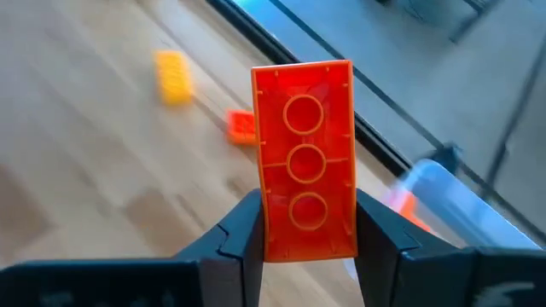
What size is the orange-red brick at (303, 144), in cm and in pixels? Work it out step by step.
Real span ≈ 6.5 cm
Edges: (301, 63), (307, 260)
Apparent span = √((307 - 301)² + (260 - 63)²) = 197 px
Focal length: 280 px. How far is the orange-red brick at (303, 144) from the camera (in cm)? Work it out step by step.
Distance = focal length · real span / apparent span = 280 · 6.5 / 197 = 9.2 cm
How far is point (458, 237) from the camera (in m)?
0.358
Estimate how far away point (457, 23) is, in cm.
231.0
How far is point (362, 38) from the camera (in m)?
1.761
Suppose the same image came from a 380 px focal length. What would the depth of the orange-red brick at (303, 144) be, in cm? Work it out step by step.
Distance = focal length · real span / apparent span = 380 · 6.5 / 197 = 12.5 cm
